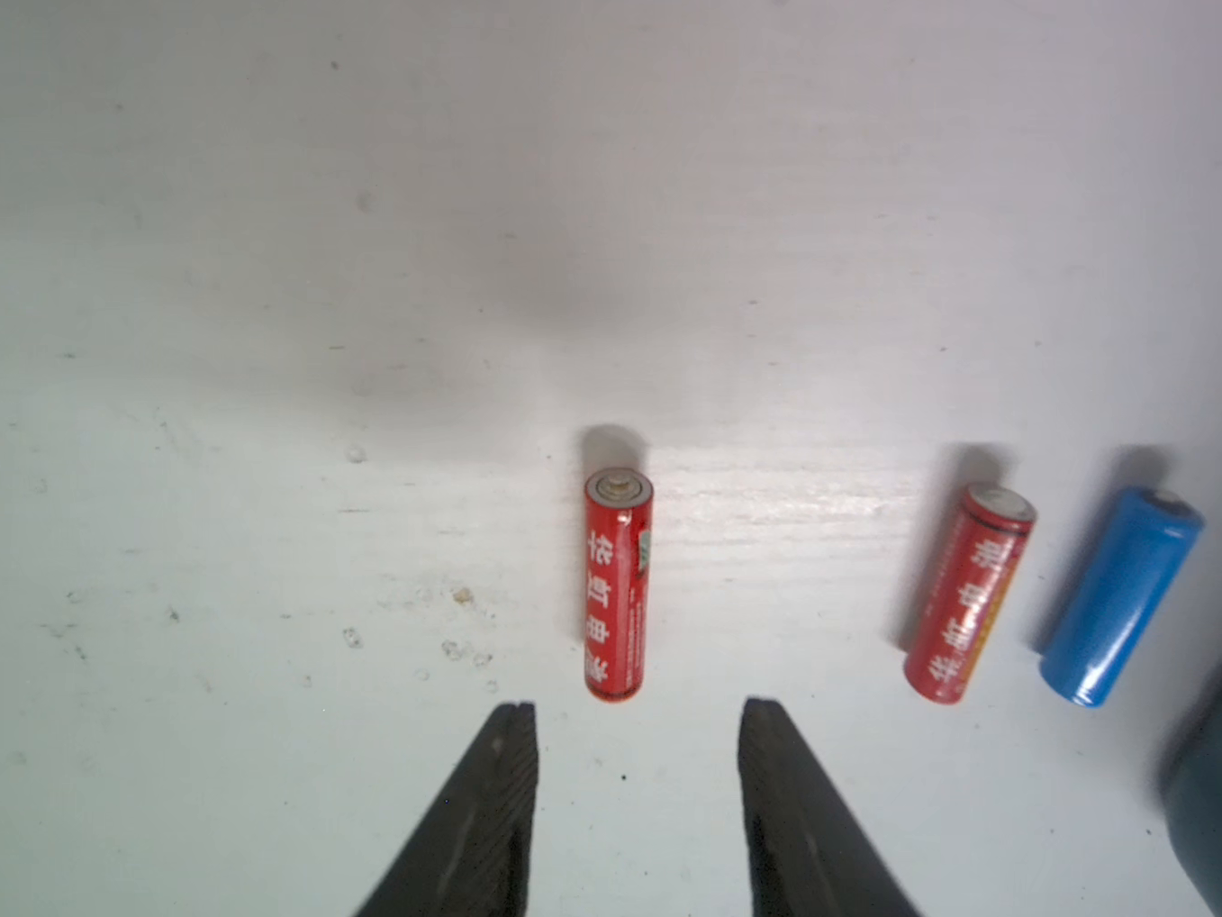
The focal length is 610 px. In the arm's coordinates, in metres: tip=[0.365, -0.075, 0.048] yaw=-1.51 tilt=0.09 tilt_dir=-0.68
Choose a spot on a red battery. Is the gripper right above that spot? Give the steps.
Red battery: pixel (991, 521)
Going straight down, the gripper lands at: (637, 598)
Offset right in the picture ~ 0.069 m
Offset up in the picture ~ 0.015 m
Picture right, in the arm's axes = (cos(yaw), sin(yaw)) = (cos(-1.51), sin(-1.51)) = (0.061, -0.998)
Picture up, in the arm's axes = (-sin(yaw), cos(yaw)) = (0.998, 0.061)
Move = offset right * picture right + offset up * picture up = 0.069 * (0.061, -0.998) + 0.015 * (0.998, 0.061) = (0.019, -0.068) m
Goal = tip + move = (0.365, -0.075) + (0.019, -0.068) = (0.384, -0.143) m
Distance to move = sqrt(0.019**2 + (-0.068)**2) = 0.071 m
Lined up (within 0.02 m)? 0.071 >= 0.02, so no
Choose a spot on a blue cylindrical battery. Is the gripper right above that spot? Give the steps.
Blue cylindrical battery: pixel (1154, 524)
Going straight down, the gripper lands at: (637, 598)
Offset right in the picture ~ 0.103 m
Offset up in the picture ~ 0.013 m
Picture right, in the arm's axes = (cos(yaw), sin(yaw)) = (cos(-1.51), sin(-1.51)) = (0.061, -0.998)
Picture up, in the arm's axes = (-sin(yaw), cos(yaw)) = (0.998, 0.061)
Move = offset right * picture right + offset up * picture up = 0.103 * (0.061, -0.998) + 0.013 * (0.998, 0.061) = (0.019, -0.102) m
Goal = tip + move = (0.365, -0.075) + (0.019, -0.102) = (0.384, -0.177) m
Distance to move = sqrt(0.019**2 + (-0.102)**2) = 0.104 m
Lined up (within 0.02 m)? 0.104 >= 0.02, so no
